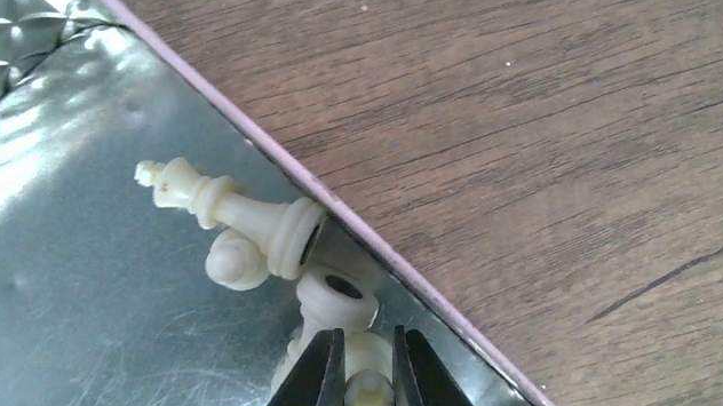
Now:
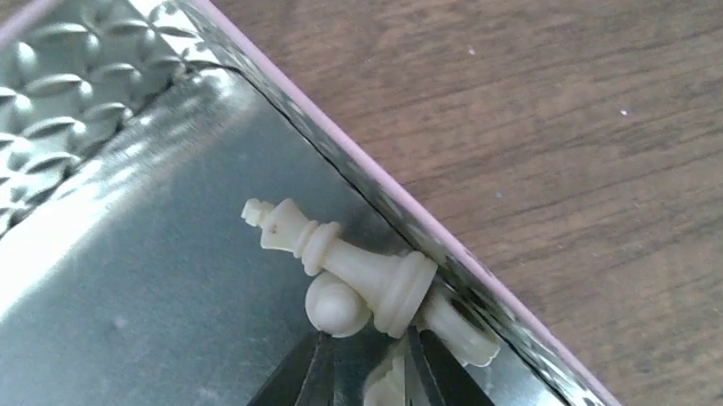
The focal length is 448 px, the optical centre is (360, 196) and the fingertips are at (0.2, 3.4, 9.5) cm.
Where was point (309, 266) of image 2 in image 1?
[202, 220]
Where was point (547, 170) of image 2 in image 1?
[437, 120]
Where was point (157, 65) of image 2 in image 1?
[38, 22]
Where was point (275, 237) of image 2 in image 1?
[166, 195]
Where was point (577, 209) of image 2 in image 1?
[465, 156]
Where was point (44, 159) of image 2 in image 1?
out of view
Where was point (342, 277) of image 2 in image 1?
[236, 227]
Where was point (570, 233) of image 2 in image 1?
[459, 178]
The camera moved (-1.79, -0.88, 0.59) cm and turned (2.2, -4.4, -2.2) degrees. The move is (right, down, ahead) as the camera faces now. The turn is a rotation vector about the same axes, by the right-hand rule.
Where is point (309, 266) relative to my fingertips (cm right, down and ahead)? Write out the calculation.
Same point in image 1: (202, 220)
Lens distortion: small
With the camera's turn undone = (202, 220) rotated by (-2.2, 4.4, 2.2) degrees = (238, 231)
Parallax in x = 238 - 309 = -71 px
Pixels from centre = 238 - 360 = -122 px
Depth = (focal length * move right - pixels from centre * move ahead) / parallax = (448 * (-1.79) - (-122) * 0.59) / (-71) = (-801.92 - (-71.98)) / (-71) = -729.94 / (-71) = 10.3 cm
Right of the camera = (x - centre x) * depth / focal length = (309 - 360) * 10.3 / 448 = -1.2 cm
Down from the camera = (y - centre y) * depth / focal length = (266 - 196) * 10.3 / 448 = 1.6 cm
From the fingertips = (right, down, depth) - fingertips = (-1.2, 1.6, 10.3) - (0.2, 3.4, 9.5) = (-1.4, -1.8, 0.8) cm
If I closed now, would that point be between the fingertips? maybe
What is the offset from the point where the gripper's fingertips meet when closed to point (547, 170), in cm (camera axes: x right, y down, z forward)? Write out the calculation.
Same point in image 1: (437, 120)
Lens distortion: small
With the camera's turn undone = (437, 120) rotated by (-2.2, 4.4, 2.2) degrees = (475, 140)
Parallax in x = 475 - 547 = -72 px
Pixels from centre = 475 - 360 = 115 px
Depth = (focal length * move right - pixels from centre * move ahead) / parallax = (448 * (-1.79) - 115 * 0.59) / (-72) = (-801.92 - 67.85) / (-72) = -869.77 / (-72) = 12.1 cm
Right of the camera = (x - centre x) * depth / focal length = (547 - 360) * 12.1 / 448 = 5.1 cm
Down from the camera = (y - centre y) * depth / focal length = (170 - 196) * 12.1 / 448 = -0.7 cm
From the fingertips = (right, down, depth) - fingertips = (5.1, -0.7, 12.1) - (0.2, 3.4, 9.5) = (4.9, -4.1, 2.6) cm
If I closed now, would that point be between the fingertips? no
